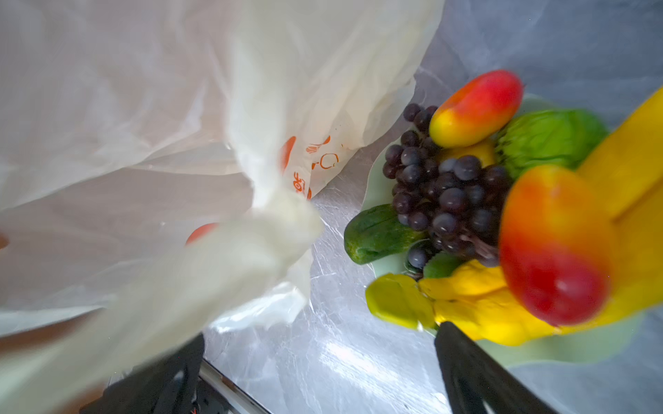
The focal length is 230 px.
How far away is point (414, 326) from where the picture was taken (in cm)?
15.1

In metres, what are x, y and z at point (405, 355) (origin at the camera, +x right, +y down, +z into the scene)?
(0.086, 0.161, 0.280)

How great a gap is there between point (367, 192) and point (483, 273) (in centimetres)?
13.0

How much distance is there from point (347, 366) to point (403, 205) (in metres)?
0.224

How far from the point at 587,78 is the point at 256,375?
21.64 inches

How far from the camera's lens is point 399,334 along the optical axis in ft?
0.940

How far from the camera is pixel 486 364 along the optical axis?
0.073 meters

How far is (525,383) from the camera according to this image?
23.0cm

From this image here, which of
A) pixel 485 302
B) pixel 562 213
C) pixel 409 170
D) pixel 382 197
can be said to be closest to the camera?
pixel 562 213

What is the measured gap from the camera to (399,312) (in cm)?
15.3

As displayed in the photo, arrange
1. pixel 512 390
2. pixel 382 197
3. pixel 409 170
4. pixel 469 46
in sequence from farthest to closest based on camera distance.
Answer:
pixel 469 46
pixel 382 197
pixel 409 170
pixel 512 390

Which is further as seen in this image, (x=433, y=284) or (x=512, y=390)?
(x=433, y=284)

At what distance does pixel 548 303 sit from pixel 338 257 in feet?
0.788

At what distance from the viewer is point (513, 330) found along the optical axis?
157 mm

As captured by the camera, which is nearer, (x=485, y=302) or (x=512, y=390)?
(x=512, y=390)

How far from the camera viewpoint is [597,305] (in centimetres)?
12.0

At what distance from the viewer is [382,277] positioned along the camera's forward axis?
171 mm

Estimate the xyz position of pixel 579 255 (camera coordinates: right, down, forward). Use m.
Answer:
(0.120, 0.022, 0.119)

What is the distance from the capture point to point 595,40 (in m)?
0.255

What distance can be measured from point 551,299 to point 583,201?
0.165 ft

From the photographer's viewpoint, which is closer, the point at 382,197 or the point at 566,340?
the point at 566,340

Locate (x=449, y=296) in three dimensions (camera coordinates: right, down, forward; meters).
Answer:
(0.085, 0.060, 0.174)

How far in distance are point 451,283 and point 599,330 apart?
10.8 cm
